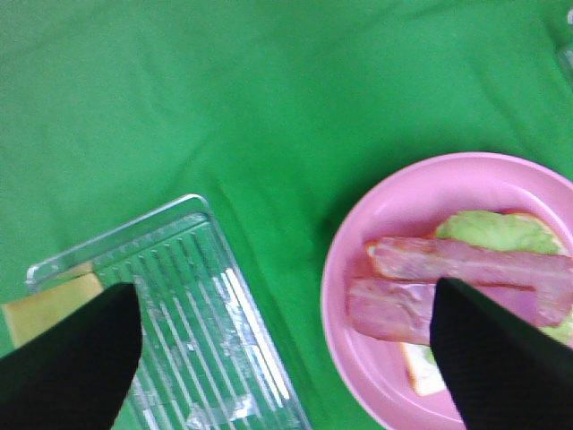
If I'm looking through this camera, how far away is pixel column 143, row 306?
Estimated at 33.9 cm.
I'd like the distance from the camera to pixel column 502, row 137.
33.2 cm or so.
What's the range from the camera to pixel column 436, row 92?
Estimated at 33.5 cm.
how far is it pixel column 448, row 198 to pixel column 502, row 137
Around 6.3 cm.
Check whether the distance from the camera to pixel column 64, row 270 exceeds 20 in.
no
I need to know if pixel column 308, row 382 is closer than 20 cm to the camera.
no
